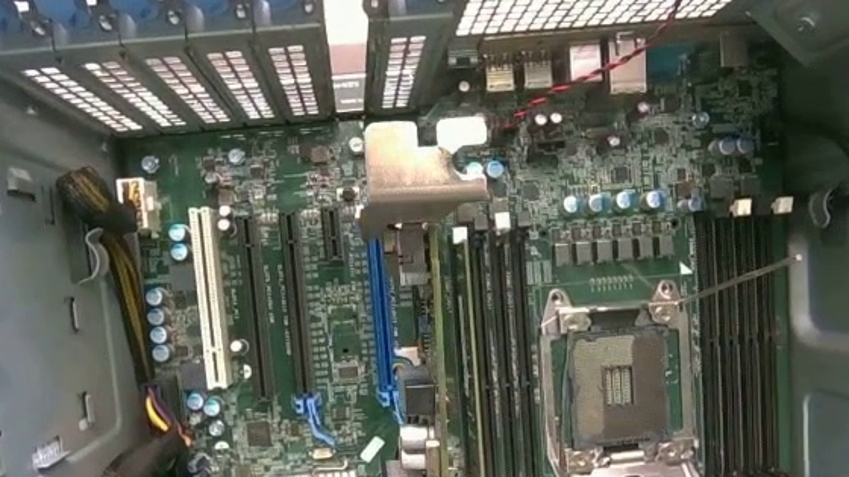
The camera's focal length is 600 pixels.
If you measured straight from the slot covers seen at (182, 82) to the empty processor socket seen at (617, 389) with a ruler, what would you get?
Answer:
Approximately 9.6 in
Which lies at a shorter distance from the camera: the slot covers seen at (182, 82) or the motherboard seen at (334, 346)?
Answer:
The slot covers
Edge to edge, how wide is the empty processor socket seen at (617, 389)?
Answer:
Approximately 1.9 in
